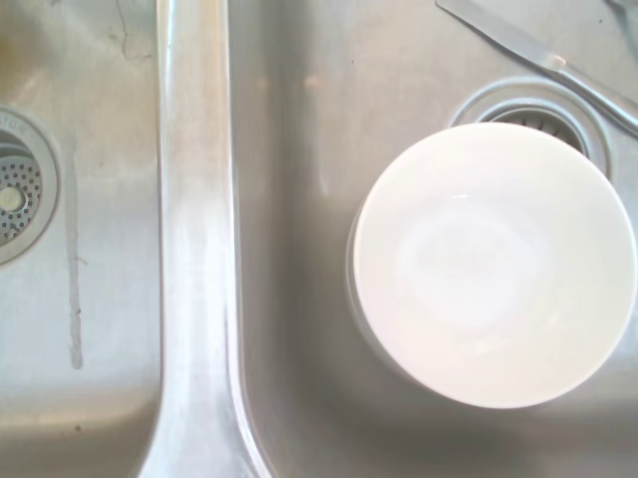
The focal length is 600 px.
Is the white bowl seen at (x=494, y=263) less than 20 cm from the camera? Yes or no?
no
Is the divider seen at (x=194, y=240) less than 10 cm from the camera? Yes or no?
no
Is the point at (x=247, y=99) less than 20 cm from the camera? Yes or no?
no
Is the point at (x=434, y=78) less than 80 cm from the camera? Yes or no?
yes
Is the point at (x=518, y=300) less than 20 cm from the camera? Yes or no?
no
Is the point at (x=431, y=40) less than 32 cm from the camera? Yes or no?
no
